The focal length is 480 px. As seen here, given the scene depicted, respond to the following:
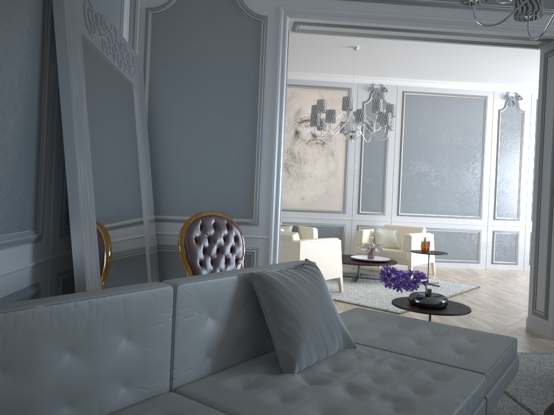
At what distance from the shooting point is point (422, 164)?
7094mm

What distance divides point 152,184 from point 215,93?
2.47ft

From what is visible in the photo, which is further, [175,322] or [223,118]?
[223,118]

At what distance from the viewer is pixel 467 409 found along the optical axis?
144cm

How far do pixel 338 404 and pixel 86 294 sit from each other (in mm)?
744

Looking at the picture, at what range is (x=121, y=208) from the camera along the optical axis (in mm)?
2411

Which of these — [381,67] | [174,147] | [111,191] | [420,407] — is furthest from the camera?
[381,67]

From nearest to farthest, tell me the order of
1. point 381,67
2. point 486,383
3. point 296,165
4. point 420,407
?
point 420,407
point 486,383
point 381,67
point 296,165

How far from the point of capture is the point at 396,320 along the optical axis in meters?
2.34

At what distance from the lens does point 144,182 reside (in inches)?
117

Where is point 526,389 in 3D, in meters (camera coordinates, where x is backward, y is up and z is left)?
(-2.45, -0.98, -1.28)

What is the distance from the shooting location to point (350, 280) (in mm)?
5548

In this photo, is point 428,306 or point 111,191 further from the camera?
point 428,306

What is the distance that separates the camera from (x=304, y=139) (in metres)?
6.98

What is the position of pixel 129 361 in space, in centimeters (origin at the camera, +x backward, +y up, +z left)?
(-129, -44, 40)

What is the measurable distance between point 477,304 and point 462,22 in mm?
2626

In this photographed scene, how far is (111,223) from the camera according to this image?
7.27 ft

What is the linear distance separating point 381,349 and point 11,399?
130 centimetres

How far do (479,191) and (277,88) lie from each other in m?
4.94

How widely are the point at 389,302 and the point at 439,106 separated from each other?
3.81 metres

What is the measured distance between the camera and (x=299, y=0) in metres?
3.31

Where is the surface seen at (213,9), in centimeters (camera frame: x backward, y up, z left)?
(-327, 129, 43)

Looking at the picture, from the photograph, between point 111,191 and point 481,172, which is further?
point 481,172
